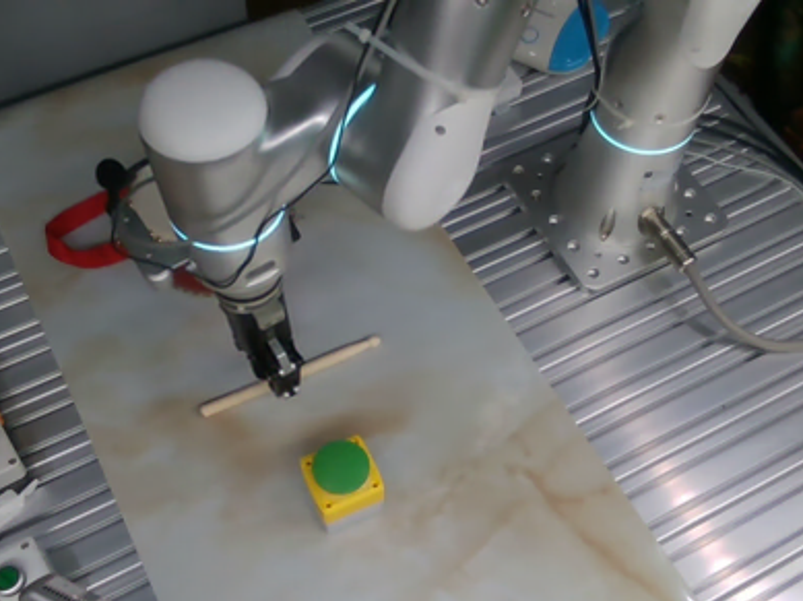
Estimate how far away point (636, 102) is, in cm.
102.2
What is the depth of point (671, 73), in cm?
97.6
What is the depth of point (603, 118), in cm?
107.4
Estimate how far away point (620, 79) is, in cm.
101.7
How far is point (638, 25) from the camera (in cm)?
96.5
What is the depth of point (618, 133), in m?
1.070
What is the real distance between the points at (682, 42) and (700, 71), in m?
0.056
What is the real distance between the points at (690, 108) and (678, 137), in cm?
4.5
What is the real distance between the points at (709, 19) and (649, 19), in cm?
6.9
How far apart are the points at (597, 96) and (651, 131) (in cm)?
7.4
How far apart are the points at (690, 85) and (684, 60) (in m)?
0.042
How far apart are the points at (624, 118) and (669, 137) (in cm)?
5.9
